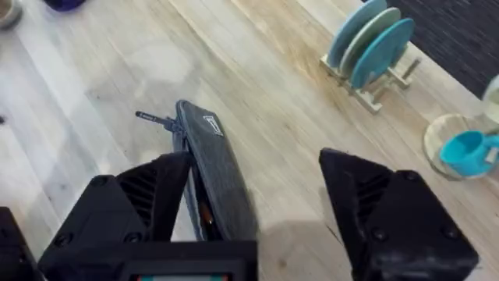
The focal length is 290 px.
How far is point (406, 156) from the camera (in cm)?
43.2
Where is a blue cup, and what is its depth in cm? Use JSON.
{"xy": [468, 155], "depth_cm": 34.3}
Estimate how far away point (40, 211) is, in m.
0.46
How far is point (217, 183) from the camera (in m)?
0.36
